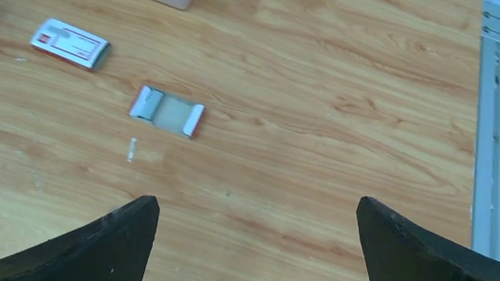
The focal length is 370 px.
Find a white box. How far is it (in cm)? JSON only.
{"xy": [69, 43], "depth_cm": 38.9}
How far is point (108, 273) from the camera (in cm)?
10.6
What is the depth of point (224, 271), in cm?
34.8
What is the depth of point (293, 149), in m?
0.407
